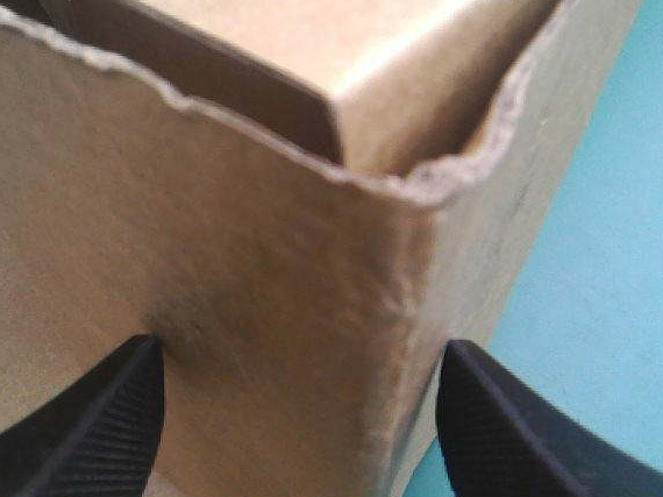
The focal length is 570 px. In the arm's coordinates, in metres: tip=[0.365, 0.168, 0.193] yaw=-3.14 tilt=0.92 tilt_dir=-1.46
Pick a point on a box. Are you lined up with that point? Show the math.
Box: pixel (305, 283)
Where the gripper would land if lowered vertically: (301, 378)
Gap right in the picture ≈ 0.007 m
Gap up in the picture ≈ -0.004 m
Picture right, in the arm's axes = (cos(yaw), sin(yaw)) = (cos(-3.14), sin(-3.14)) = (-1.000, -0.002)
Picture up, in the arm's axes = (-sin(yaw), cos(yaw)) = (0.002, -1.000)
Move = gap right * picture right + gap up * picture up = 0.007 * (-1.000, -0.002) + (-0.004) * (0.002, -1.000) = (-0.007, 0.004) m
Target = tip + move = (0.365, 0.168) + (-0.007, 0.004) = (0.358, 0.172) m
Length of the move = sqrt((-0.007)^2 + 0.004^2) = 0.008 m
Lined up (within 0.02 m)? 0.008 < 0.02, so yes
